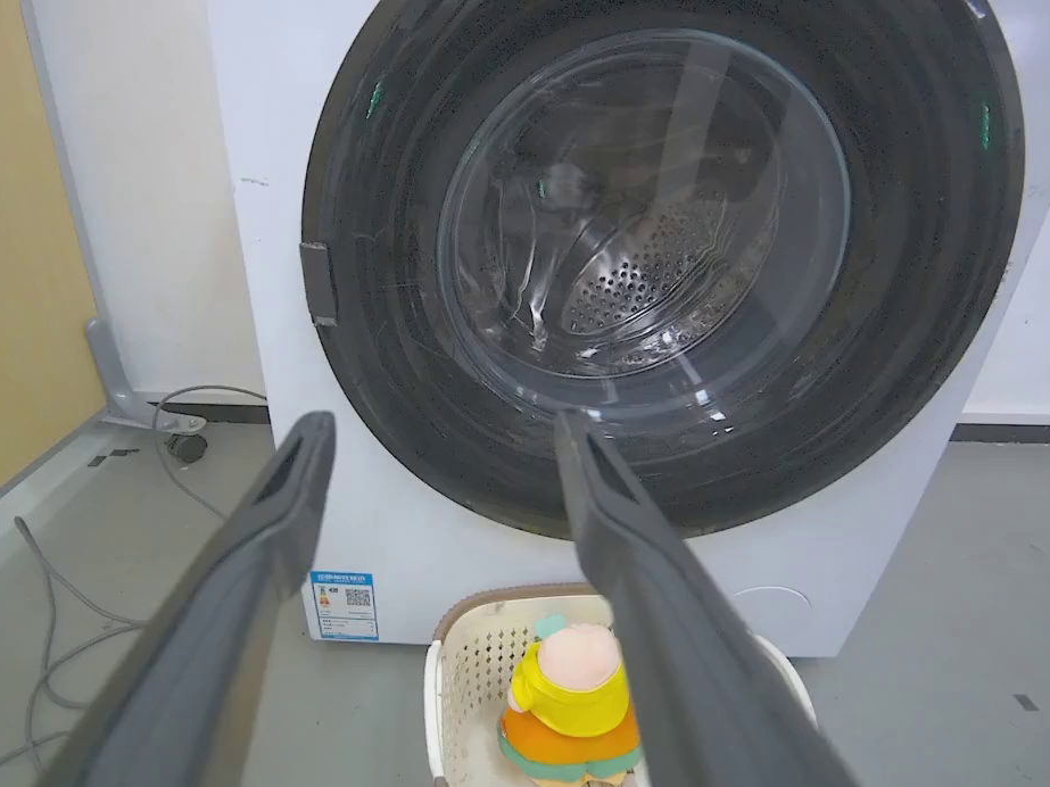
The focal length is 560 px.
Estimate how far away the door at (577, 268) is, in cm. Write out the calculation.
Physical span: about 48.7 cm
Edge pixels: (304, 268), (1005, 268)
Span in pixels = 1005 - 304 = 701 px
Distance = focal length * physical span / span in pixels = 560 * 48.7 / 701 = 38.9 cm
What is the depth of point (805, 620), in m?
0.59
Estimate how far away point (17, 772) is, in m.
0.54
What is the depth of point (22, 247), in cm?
83.9
